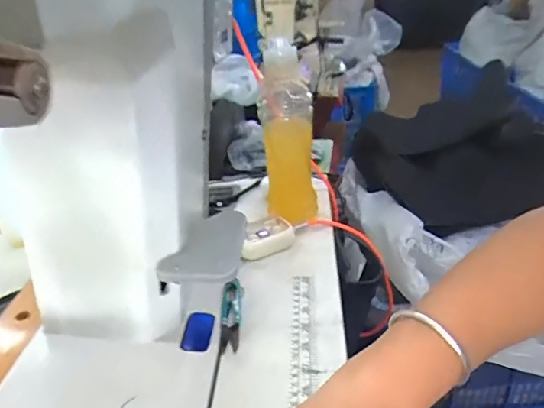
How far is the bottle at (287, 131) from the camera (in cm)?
58.5
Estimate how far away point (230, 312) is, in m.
0.476
